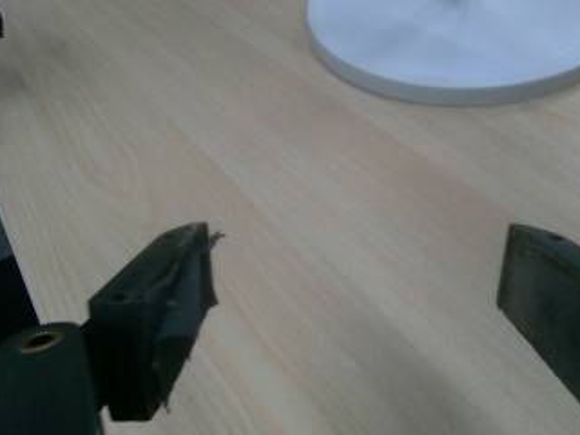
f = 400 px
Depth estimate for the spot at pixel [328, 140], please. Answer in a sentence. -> The spot at pixel [328, 140] has a depth from the camera of 21.6cm.
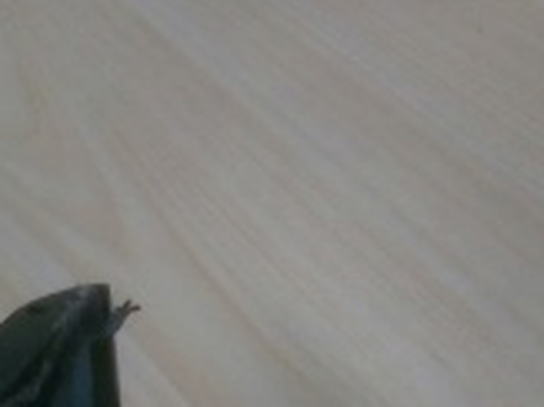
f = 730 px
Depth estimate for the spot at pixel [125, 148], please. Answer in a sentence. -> The spot at pixel [125, 148] has a depth from the camera of 19.1cm.
